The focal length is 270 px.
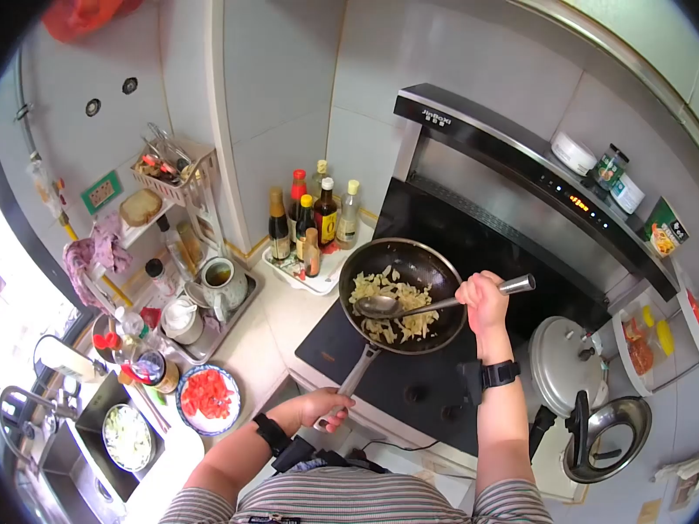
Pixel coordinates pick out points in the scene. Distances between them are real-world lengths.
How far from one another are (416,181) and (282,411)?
0.640 meters

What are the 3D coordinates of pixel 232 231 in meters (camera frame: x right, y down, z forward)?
(-0.341, -0.092, 0.731)

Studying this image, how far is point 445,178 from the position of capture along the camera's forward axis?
216.0 centimetres

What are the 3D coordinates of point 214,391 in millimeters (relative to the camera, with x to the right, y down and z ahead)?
(-336, 313, 546)

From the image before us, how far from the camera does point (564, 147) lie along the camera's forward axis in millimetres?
370

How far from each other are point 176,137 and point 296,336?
618 mm

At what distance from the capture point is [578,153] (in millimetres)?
353

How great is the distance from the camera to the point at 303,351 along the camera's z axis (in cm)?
66.8

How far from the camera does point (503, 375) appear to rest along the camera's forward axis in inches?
12.67

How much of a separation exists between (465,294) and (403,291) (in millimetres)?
347

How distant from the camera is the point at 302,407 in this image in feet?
1.270

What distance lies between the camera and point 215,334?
66.0cm

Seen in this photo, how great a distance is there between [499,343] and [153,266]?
0.876 metres

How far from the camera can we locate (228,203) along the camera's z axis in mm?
635

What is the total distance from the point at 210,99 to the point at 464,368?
65.0cm

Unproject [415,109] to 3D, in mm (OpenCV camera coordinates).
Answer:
(128, -307, 462)

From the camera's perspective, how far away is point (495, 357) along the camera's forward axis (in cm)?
33.7
